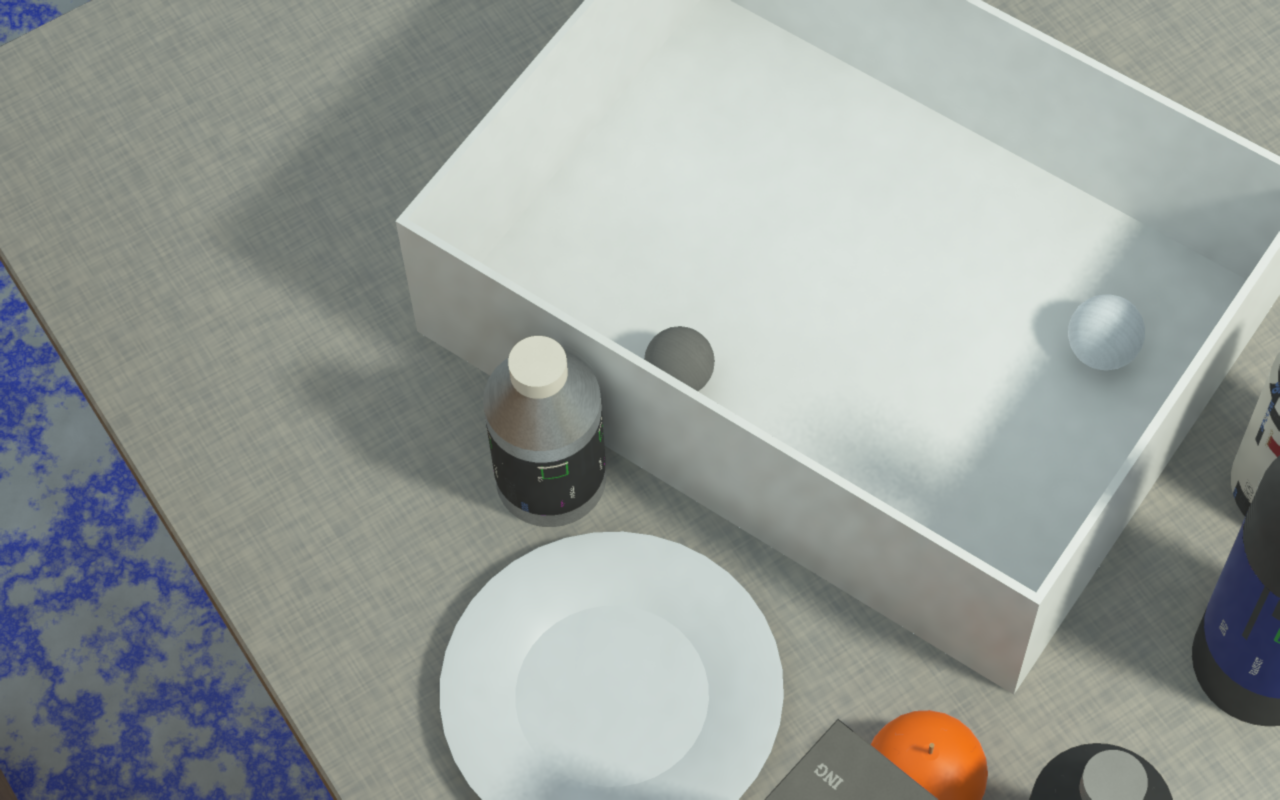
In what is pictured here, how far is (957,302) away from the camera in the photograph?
149.6 centimetres

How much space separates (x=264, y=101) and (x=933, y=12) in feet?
1.345

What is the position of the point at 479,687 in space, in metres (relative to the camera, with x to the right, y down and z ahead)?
(-0.086, 0.153, 1.381)

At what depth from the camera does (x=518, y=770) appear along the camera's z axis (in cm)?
136.0

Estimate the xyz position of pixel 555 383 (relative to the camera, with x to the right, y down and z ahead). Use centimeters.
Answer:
(-4.3, -0.8, 133.0)

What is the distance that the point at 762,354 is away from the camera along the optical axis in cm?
148.2

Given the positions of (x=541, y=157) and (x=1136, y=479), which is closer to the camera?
(x=1136, y=479)

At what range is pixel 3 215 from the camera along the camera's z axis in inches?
60.70

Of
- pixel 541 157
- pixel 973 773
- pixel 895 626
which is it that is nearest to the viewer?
pixel 973 773

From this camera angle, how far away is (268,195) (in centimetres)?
154.4

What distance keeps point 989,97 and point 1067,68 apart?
0.251 feet

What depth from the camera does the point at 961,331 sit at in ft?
4.878

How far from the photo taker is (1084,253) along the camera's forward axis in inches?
59.43

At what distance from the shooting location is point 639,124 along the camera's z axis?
5.115ft

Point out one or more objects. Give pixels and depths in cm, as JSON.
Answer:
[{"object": "plate", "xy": [611, 676], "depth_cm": 139.0}, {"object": "ball", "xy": [682, 355], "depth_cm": 143.9}]

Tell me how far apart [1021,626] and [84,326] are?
1.881 feet

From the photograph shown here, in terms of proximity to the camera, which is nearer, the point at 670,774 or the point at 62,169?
the point at 670,774

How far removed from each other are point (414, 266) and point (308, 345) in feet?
0.347
